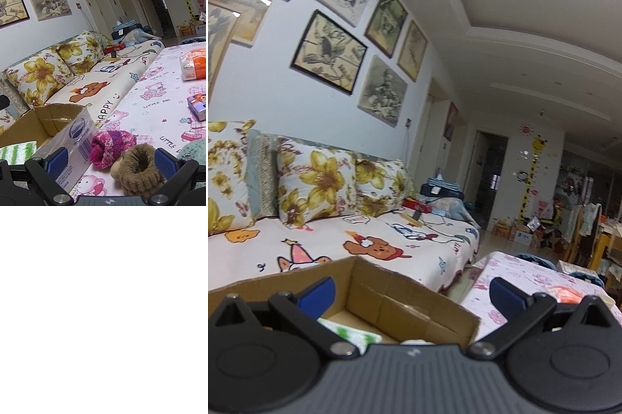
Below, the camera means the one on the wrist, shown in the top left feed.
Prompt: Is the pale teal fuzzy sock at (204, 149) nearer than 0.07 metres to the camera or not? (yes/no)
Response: No.

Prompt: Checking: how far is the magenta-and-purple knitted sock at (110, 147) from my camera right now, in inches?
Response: Approximately 8.1 inches.

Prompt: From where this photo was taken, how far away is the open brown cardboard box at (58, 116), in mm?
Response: Approximately 361 millimetres.

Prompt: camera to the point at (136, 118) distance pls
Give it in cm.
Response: Approximately 36.4 centimetres.

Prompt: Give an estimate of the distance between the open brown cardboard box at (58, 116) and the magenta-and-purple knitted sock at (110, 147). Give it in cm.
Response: Approximately 19.1 centimetres.

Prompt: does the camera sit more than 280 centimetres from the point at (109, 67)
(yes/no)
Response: No.

